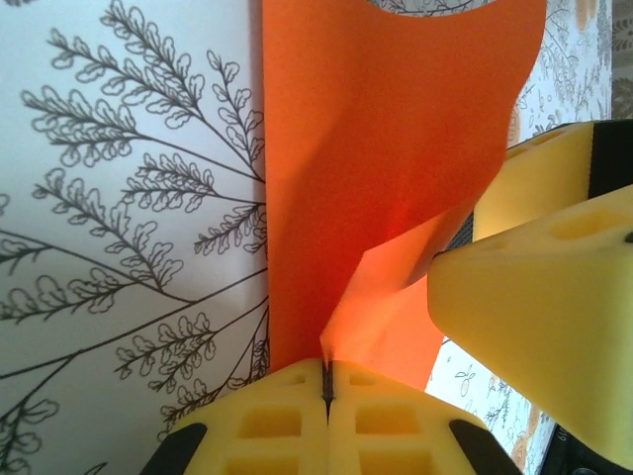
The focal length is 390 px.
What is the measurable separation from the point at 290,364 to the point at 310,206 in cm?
3.8

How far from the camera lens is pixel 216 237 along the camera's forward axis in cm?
7.8

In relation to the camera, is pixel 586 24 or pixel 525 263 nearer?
pixel 525 263

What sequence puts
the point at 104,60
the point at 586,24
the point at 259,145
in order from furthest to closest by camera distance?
the point at 586,24 → the point at 259,145 → the point at 104,60

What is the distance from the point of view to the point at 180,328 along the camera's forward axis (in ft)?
0.243

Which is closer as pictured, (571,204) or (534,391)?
(534,391)

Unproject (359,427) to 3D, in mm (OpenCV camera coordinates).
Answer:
(7, 35, 70)

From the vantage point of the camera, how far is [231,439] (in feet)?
0.198

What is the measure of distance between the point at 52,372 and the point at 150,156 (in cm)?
3.8

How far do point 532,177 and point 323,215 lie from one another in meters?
0.078

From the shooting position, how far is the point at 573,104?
28.6cm

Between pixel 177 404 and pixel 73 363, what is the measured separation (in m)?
0.022

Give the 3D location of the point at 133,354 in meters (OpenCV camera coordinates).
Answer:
(-0.033, 0.021, 0.068)

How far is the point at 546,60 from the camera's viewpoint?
232 mm

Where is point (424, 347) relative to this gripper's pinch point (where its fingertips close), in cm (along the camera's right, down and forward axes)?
(3.6, 0.5, 4.5)

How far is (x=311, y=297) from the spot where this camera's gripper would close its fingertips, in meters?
0.020

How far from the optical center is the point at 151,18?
66 mm

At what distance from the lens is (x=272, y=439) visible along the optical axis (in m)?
0.060

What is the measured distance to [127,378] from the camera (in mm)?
67

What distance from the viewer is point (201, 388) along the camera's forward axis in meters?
0.078

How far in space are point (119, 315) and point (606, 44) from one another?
471 mm

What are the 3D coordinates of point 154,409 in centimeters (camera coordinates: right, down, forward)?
(-3.1, 3.2, 7.1)

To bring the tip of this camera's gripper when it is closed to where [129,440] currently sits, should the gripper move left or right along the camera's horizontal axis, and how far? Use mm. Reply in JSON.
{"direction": "left", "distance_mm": 36}

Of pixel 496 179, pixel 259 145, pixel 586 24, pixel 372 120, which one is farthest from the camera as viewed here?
pixel 586 24

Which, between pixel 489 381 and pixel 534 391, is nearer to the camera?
pixel 534 391

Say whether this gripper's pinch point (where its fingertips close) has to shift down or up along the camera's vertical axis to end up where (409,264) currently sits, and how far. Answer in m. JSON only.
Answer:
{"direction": "up", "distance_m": 0.028}

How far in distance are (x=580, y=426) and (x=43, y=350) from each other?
0.085 m
